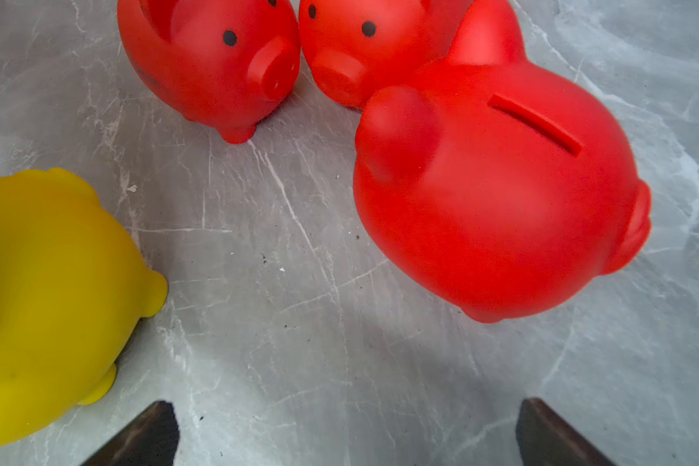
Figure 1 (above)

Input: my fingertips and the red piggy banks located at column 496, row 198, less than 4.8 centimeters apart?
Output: nope
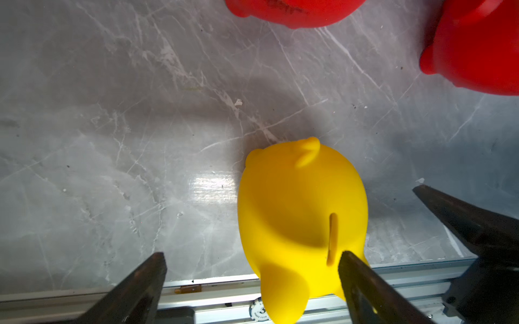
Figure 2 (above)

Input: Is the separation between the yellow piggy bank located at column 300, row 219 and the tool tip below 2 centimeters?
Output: nope
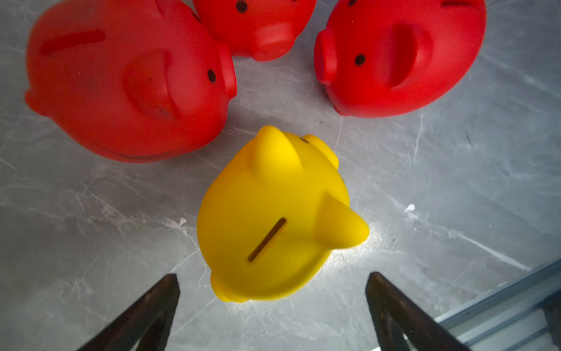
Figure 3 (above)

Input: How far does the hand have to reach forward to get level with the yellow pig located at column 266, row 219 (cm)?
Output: roughly 2.3 centimeters
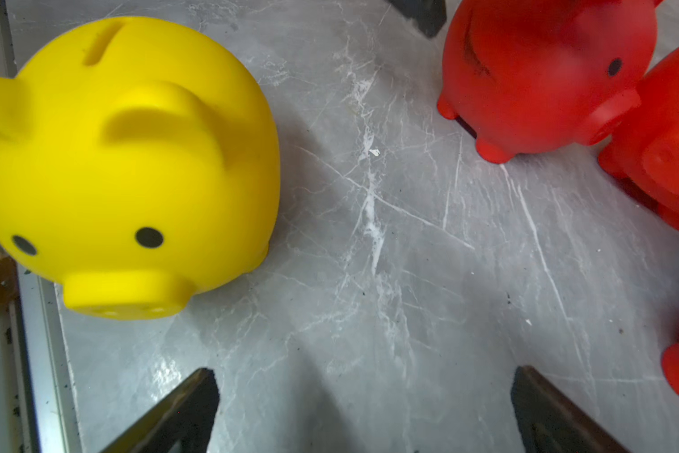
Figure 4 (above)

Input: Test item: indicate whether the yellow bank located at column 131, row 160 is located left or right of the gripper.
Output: left
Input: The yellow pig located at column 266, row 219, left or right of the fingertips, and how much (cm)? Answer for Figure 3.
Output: left: 0.4 centimeters
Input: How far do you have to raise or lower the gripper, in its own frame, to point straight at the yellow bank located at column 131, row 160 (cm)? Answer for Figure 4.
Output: up: 6.1 centimeters
